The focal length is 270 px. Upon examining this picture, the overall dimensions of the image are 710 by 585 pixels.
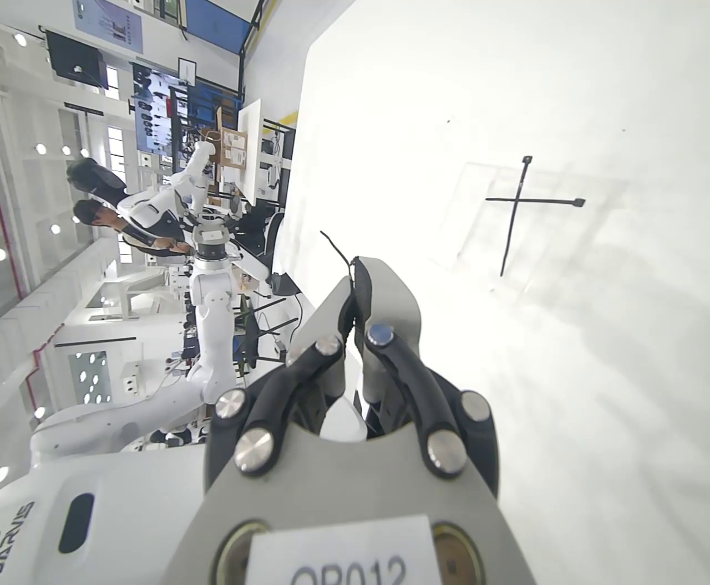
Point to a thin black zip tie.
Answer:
(334, 247)

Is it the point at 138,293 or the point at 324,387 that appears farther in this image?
the point at 138,293

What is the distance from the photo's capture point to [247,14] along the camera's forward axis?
3.475 meters

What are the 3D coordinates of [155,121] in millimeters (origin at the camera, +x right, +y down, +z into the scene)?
(-3489, -2709, 4233)

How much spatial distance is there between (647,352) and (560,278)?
64 millimetres

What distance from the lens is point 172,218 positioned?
5.234 ft

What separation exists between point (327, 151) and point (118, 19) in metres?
6.104

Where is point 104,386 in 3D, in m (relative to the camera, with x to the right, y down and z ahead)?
(-4.829, 2.062, 4.636)

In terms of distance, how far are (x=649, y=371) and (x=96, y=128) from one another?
7091mm

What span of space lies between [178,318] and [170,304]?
0.351 metres

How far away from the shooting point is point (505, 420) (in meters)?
0.223

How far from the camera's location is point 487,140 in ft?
0.794

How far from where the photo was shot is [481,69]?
246mm

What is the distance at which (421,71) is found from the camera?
0.312m

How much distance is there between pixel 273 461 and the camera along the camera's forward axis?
0.057 meters

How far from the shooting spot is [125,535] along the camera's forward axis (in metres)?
0.306

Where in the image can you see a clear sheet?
[560,238]

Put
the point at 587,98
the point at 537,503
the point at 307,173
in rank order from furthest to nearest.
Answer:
1. the point at 307,173
2. the point at 537,503
3. the point at 587,98

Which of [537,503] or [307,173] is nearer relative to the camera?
[537,503]
